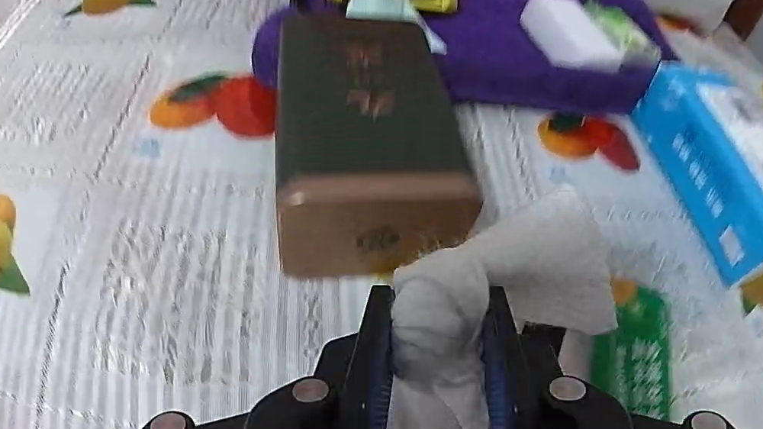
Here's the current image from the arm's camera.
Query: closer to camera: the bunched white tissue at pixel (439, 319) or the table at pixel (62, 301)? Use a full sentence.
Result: Between the bunched white tissue at pixel (439, 319) and the table at pixel (62, 301), the one more in the foreground is the bunched white tissue.
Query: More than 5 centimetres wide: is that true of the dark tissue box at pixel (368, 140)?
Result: yes
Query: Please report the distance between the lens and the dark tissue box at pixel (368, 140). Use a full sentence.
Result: In this image, the depth of the dark tissue box at pixel (368, 140) is roughly 18.2 centimetres.
